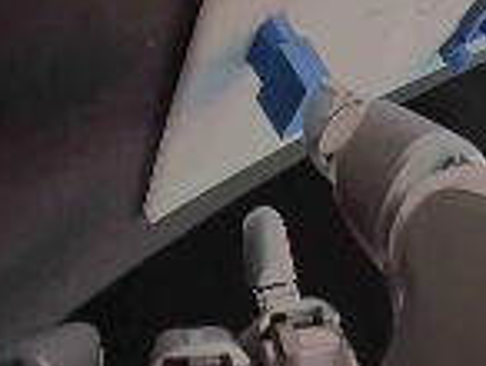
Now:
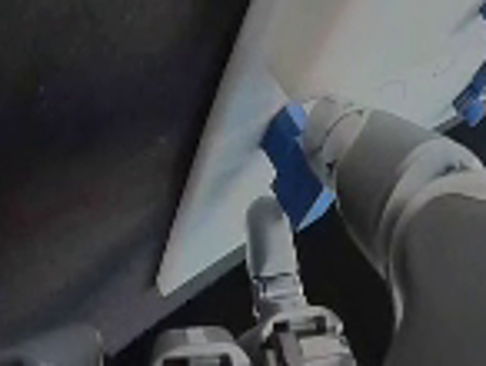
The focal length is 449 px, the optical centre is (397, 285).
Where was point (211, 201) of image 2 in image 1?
[198, 121]
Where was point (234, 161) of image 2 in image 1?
[221, 75]
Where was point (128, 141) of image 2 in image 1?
[118, 44]
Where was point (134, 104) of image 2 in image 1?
[125, 4]
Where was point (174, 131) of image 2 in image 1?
[163, 40]
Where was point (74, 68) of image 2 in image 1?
out of view
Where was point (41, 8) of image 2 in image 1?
out of view
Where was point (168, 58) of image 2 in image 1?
out of view
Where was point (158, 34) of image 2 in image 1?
out of view
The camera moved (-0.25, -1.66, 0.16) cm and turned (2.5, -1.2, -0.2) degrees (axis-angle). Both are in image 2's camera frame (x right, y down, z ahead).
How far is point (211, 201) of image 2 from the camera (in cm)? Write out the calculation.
In image 1: (198, 121)
Lens distortion: too large to triangulate
Estimated depth ≈ 14.4 cm
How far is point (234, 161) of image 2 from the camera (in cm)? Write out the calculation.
In image 1: (221, 75)
Lens distortion: too large to triangulate
Estimated depth ≈ 13.3 cm
